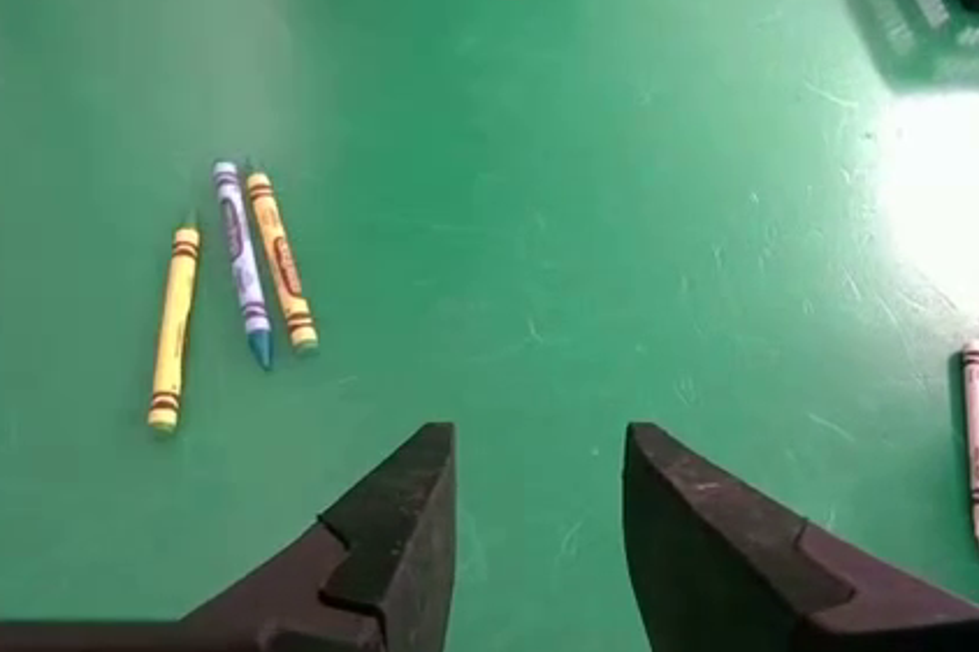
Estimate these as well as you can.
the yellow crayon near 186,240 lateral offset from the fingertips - Left: 118 mm.
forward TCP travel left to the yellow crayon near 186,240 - 176 mm.
